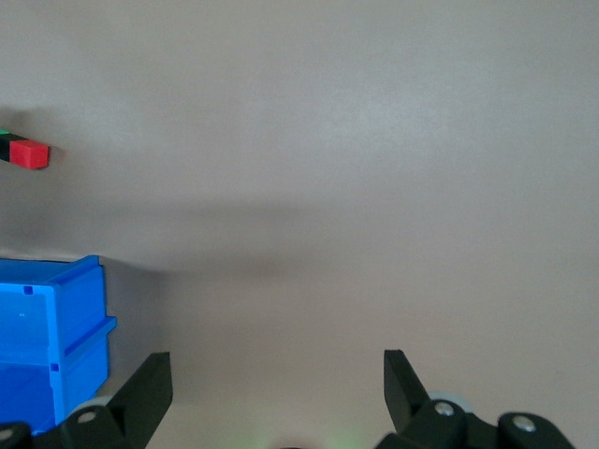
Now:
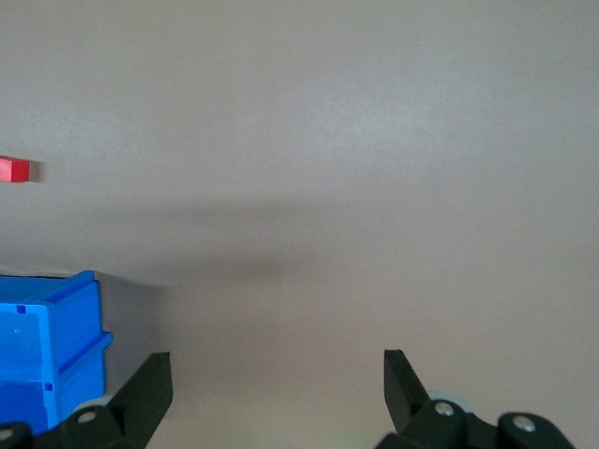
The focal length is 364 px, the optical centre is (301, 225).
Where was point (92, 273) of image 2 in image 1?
[97, 258]
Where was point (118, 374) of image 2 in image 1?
[122, 359]
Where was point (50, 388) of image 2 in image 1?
[56, 369]
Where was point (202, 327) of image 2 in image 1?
[206, 313]
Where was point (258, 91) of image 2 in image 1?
[265, 77]
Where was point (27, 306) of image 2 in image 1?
[34, 287]
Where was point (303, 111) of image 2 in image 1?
[309, 98]
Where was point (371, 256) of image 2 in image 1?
[374, 244]
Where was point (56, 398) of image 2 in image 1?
[62, 378]
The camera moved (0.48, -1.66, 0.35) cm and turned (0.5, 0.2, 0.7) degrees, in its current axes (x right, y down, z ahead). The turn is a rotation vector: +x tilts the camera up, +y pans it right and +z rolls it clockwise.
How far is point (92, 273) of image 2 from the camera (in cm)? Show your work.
Match in image 1: (97, 258)
Lens distortion: small
With the camera's turn undone = (97, 258) rotated by (-0.5, -0.2, -0.7) degrees = (96, 264)
Disparity in y = 264 - 273 = -9 px, too small to triangulate
Depth by eye ~ 63.2 cm
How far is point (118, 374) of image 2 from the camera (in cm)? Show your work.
Match in image 1: (122, 359)
Lens distortion: small
With the camera's turn undone = (122, 359) rotated by (-0.5, -0.2, -0.7) degrees = (122, 365)
Disparity in y = 365 - 374 = -9 px, too small to triangulate
Depth by eye ~ 67.2 cm
